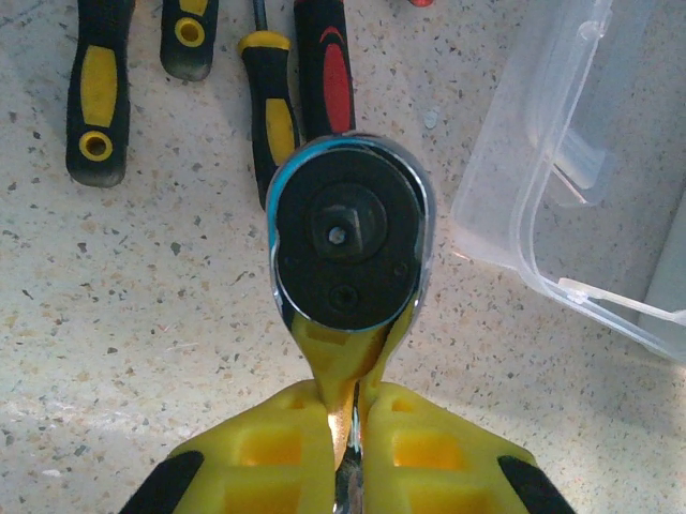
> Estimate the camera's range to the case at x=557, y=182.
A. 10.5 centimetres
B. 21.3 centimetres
B
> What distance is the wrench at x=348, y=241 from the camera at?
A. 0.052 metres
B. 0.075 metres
B
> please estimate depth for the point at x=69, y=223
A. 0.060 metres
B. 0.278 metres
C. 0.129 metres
C
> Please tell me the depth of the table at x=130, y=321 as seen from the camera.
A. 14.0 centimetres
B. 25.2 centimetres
A
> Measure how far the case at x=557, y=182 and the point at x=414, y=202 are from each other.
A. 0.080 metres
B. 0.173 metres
B
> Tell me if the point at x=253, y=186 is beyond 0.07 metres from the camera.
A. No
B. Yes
B
